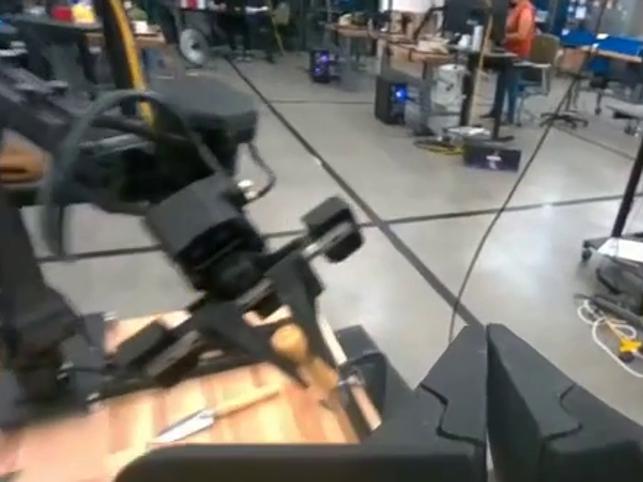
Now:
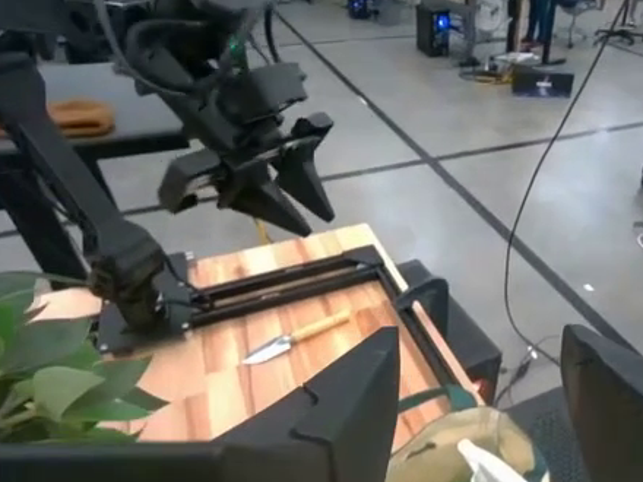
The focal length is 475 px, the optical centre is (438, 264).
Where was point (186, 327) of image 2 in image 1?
[92, 399]
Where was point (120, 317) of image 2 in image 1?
[15, 385]
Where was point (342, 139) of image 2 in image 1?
[291, 198]
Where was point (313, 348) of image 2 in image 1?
[237, 423]
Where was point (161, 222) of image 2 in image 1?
[87, 271]
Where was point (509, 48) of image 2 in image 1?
[462, 122]
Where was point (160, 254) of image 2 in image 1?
[72, 323]
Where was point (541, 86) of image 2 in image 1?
[491, 160]
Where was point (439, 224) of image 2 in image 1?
[385, 287]
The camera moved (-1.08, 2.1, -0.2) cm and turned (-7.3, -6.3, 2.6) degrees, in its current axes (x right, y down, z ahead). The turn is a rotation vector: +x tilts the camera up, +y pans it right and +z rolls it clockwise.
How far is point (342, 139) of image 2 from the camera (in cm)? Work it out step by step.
In image 1: (291, 198)
Lens distortion: small
Corrected for the turn = (291, 198) rotated by (7.3, 6.3, -2.6) degrees = (340, 143)
Disparity in y = 143 - 139 = 4 px, too small to triangulate
Depth ≈ 342.0 cm
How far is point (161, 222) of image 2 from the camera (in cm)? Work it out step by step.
In image 1: (87, 271)
Lens distortion: small
Corrected for the turn = (87, 271) rotated by (7.3, 6.3, -2.6) degrees = (160, 226)
Disparity in y = 226 - 222 = 4 px, too small to triangulate
Depth ≈ 248.1 cm
